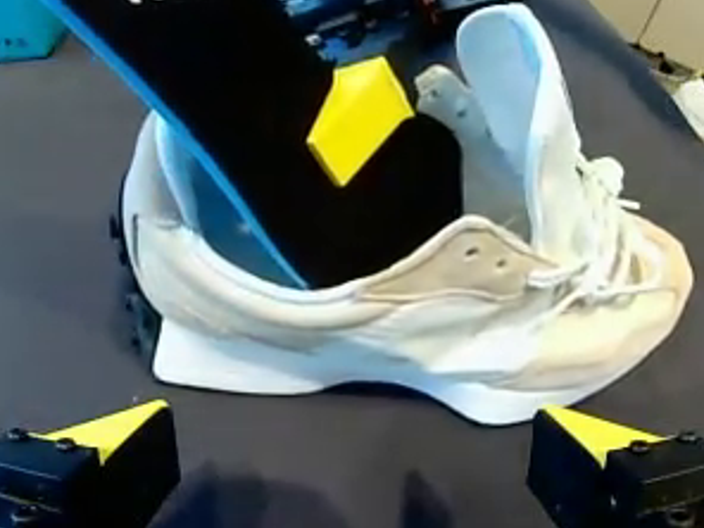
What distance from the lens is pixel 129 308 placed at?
236 mm

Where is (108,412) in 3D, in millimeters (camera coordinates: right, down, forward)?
(-111, 70, 204)

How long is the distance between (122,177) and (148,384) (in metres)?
0.137

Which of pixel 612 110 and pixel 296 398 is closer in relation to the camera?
pixel 296 398

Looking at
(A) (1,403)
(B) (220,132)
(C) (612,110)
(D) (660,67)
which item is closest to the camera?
(B) (220,132)

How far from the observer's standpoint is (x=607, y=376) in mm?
221

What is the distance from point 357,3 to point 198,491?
22.3 cm

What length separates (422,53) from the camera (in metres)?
0.197

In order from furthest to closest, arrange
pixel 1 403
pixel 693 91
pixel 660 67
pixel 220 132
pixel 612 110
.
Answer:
pixel 660 67
pixel 693 91
pixel 612 110
pixel 1 403
pixel 220 132

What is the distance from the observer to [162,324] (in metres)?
0.215

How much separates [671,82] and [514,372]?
2.737 m

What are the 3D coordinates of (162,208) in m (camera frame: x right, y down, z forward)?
(-0.067, -0.019, 0.168)

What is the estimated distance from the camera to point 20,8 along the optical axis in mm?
302

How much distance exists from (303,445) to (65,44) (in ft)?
1.271

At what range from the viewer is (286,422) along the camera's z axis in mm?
218

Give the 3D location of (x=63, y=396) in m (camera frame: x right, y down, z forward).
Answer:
(-0.135, 0.065, 0.204)

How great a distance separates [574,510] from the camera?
79 millimetres

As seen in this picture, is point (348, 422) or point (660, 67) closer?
point (348, 422)

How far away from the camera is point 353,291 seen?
0.556 ft

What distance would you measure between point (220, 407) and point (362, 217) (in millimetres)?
113

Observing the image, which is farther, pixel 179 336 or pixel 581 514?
pixel 179 336

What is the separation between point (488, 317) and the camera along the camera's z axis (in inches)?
7.60

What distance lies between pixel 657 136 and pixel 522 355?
0.348 meters
